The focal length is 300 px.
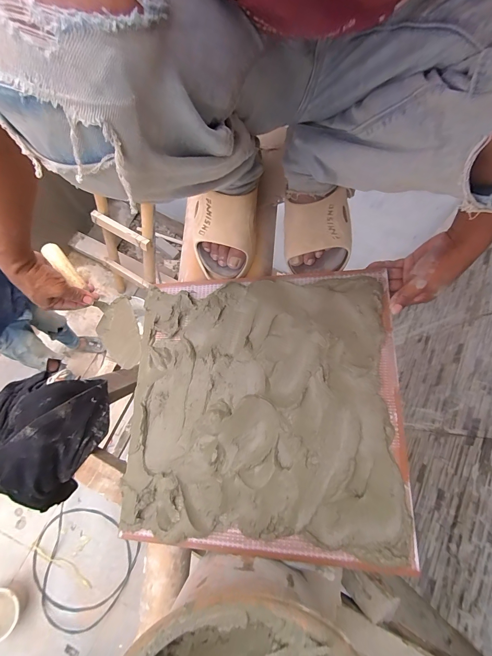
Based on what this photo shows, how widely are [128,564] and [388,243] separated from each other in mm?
2309

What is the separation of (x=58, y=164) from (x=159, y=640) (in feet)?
1.265

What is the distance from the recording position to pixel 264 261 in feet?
1.813

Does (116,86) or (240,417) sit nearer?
(116,86)

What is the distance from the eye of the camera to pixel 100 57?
131 mm

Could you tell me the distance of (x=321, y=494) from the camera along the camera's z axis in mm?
394

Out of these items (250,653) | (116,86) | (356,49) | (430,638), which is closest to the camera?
(116,86)

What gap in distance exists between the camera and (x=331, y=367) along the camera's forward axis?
0.430 m

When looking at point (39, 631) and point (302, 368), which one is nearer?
point (302, 368)

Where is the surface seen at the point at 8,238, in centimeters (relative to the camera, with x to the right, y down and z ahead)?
(-30.6, -11.5, 38.9)

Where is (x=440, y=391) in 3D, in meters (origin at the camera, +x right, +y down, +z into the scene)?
(0.632, 0.208, 0.981)

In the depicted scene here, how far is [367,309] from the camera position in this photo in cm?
44.1

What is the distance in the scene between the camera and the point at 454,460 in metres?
0.805

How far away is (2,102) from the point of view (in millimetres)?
152

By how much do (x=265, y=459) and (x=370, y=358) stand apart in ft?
0.665

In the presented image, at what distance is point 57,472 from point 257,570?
0.403 m

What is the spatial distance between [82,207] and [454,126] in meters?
2.474

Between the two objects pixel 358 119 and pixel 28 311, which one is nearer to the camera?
pixel 358 119

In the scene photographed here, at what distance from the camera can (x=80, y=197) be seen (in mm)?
2177

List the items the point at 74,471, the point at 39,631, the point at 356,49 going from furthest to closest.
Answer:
the point at 39,631 > the point at 74,471 > the point at 356,49

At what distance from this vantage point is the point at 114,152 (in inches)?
6.49

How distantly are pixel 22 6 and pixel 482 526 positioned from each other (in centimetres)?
97.6

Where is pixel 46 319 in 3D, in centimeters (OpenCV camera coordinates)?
(-100.4, -4.3, 151.8)
